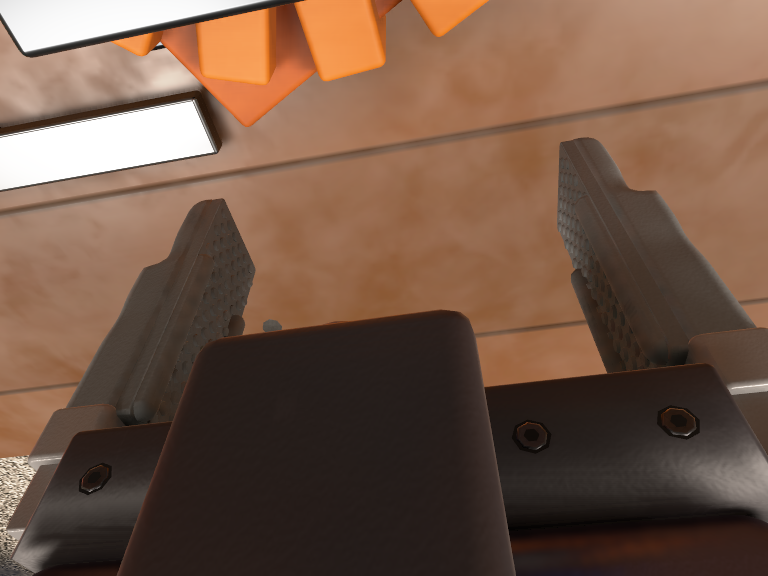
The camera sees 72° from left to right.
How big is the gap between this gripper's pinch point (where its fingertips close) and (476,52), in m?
0.110

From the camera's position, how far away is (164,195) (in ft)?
0.896

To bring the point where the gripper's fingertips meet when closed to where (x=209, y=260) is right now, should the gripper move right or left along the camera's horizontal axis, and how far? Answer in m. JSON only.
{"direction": "left", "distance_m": 0.047}

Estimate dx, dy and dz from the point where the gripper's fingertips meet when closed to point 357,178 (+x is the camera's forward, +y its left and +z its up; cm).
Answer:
(10.9, 1.6, 3.2)

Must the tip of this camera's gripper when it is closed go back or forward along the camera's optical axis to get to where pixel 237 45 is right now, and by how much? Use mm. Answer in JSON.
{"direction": "back", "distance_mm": 26}

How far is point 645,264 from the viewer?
101 mm

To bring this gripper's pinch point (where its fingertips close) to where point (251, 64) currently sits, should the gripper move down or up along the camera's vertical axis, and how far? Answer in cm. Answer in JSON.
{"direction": "up", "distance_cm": 3.4}

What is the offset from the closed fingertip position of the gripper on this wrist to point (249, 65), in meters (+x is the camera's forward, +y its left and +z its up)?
(-0.023, 0.037, 0.034)

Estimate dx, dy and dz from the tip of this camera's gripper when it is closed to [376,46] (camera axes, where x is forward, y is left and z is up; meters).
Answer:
(-0.026, 0.005, 0.037)

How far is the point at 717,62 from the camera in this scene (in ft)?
0.746

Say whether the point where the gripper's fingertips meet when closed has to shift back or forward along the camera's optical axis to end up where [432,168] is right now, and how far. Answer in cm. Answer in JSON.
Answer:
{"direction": "forward", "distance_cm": 10.5}

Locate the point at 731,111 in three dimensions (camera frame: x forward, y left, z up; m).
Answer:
(0.242, -0.159, 0.081)

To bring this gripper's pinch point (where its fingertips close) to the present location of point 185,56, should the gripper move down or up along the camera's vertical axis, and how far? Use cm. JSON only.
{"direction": "up", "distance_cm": 4.0}

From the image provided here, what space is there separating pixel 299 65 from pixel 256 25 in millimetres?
20

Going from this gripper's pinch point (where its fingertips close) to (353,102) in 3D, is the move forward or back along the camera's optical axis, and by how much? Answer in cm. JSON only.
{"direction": "forward", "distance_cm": 8.3}

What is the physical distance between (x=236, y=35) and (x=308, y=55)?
2.1cm

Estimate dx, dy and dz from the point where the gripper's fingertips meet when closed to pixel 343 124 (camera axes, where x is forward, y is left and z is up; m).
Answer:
(0.090, 0.022, 0.054)

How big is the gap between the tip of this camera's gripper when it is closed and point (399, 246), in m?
0.138

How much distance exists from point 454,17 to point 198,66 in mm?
71

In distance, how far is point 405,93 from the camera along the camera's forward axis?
0.777ft
